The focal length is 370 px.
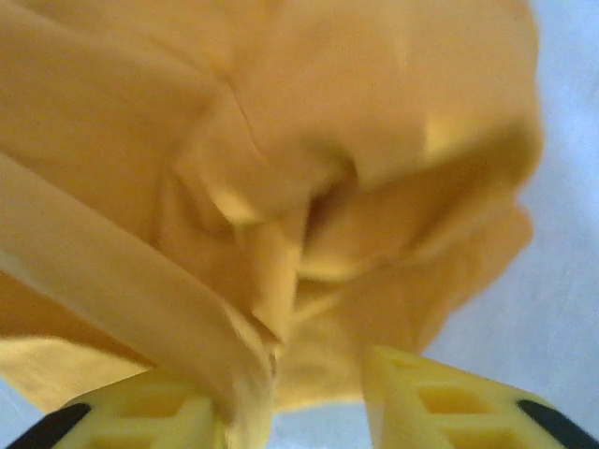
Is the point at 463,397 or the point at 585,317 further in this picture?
the point at 585,317

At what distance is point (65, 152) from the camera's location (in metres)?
0.13

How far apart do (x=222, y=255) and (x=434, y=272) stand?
0.08 m

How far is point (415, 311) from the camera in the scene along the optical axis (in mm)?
142

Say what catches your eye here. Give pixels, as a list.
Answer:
- t-shirt (328, 141)

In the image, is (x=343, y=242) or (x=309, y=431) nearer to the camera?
(x=343, y=242)

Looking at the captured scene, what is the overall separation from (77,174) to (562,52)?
0.21 meters

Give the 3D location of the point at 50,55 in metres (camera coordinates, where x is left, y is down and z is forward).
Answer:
(0.089, -0.062, 0.133)

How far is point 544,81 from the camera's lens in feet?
0.55

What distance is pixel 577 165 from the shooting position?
16.0 cm

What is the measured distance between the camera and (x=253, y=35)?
5.94 inches

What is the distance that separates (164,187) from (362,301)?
0.278 feet

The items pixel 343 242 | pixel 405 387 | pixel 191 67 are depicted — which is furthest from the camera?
pixel 191 67

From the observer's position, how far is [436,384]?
7.0cm

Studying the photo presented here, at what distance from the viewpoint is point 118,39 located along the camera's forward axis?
0.447ft

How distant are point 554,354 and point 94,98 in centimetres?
20.6

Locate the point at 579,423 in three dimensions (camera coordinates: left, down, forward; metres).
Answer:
(-0.114, 0.079, 0.146)

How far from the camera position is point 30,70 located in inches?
5.20
